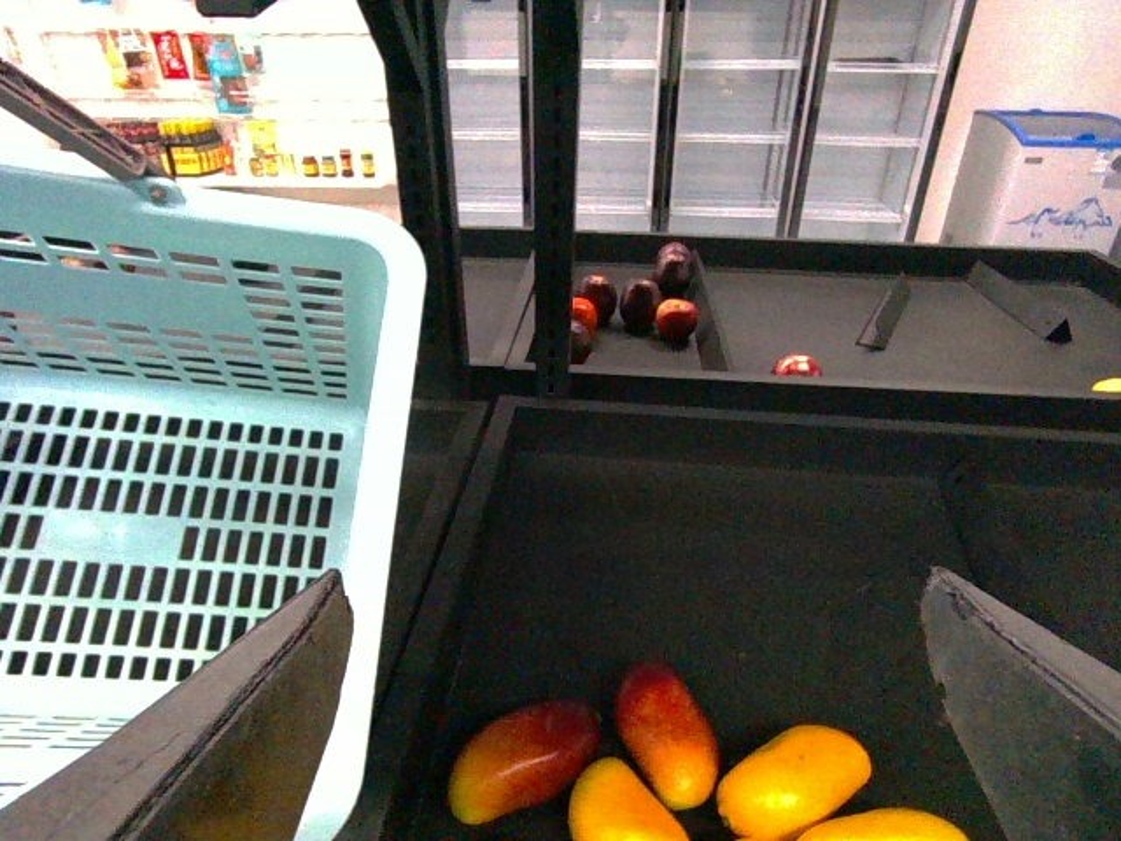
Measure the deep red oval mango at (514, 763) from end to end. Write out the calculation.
Actual size ~ 11.9 cm
Edges: (449, 796), (597, 722)
Size in pixels = sqrt((597 - 449)**2 + (796 - 722)**2) = 165 px
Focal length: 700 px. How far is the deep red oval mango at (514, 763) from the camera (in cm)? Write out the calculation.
Distance = focal length * actual size / size in pixels = 700 * 11.9 / 165 = 50.5 cm
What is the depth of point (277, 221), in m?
0.32
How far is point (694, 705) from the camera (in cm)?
54.6
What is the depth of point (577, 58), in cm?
66.9
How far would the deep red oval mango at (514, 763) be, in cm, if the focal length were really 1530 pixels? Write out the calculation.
Distance = focal length * actual size / size in pixels = 1530 * 11.9 / 165 = 110.3 cm
